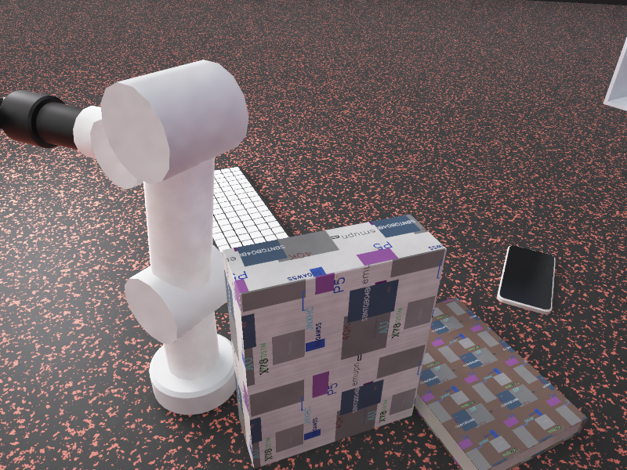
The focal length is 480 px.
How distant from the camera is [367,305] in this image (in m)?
0.405

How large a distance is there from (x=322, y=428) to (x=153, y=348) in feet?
0.802

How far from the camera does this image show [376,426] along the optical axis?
1.671 feet

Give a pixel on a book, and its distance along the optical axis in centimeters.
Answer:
[487,395], 51.6 centimeters

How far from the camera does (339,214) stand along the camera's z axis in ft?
2.877

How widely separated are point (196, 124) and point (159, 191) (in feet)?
0.229

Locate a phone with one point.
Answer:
(527, 280)

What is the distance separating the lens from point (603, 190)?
3.200ft

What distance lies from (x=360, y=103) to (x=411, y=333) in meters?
1.071

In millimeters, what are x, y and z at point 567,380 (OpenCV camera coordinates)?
(298, 171, 569)

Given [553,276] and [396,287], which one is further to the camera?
[553,276]

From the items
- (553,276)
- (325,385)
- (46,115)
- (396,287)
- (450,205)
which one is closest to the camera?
(396,287)

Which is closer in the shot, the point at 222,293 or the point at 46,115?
the point at 222,293

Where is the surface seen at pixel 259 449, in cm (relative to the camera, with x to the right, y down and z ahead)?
(-5.1, 20.1, 45.5)

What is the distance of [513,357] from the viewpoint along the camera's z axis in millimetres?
562

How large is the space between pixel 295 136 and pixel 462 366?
77.2 centimetres

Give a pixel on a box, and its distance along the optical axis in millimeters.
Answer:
(329, 331), 405 millimeters

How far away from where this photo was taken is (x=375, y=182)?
3.227 feet

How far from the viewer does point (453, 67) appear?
5.785 feet

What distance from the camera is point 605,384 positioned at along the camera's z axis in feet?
1.856
